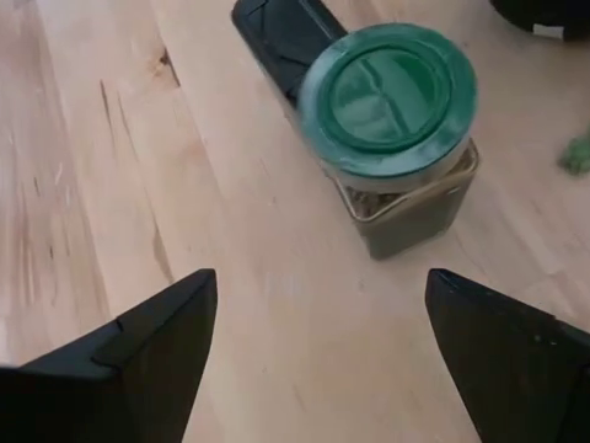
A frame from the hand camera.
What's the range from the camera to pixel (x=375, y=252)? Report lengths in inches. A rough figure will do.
7

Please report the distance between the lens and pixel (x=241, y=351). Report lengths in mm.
199

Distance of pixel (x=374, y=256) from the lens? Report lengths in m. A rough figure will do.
0.18

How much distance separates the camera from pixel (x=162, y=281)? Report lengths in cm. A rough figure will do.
22

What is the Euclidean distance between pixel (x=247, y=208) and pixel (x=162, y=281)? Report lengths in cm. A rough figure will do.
6

